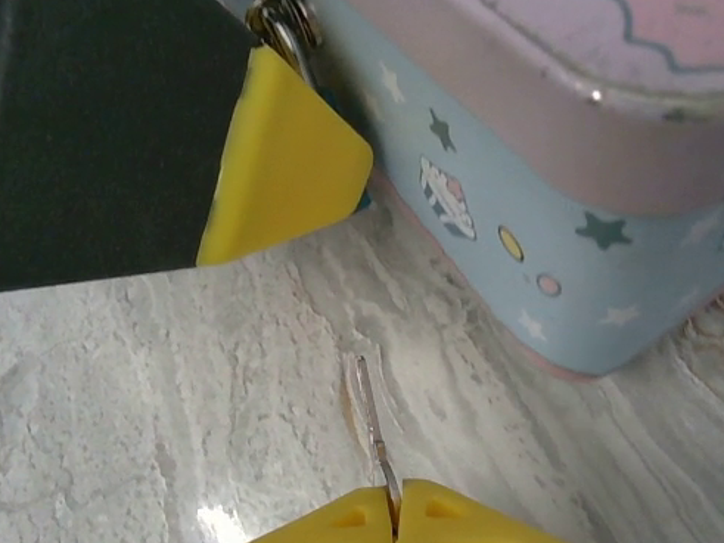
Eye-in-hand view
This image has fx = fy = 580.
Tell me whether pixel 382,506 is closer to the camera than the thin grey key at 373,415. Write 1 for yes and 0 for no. 1
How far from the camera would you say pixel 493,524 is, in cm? 7.4 cm.
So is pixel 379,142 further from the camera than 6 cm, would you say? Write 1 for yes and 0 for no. 1
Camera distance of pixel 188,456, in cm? Pixel 188,456 sits about 16.1 cm away.
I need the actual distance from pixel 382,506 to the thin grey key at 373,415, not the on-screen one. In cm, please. Roughly 6.5 cm.
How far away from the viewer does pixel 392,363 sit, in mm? Roughly 150 mm from the viewpoint.
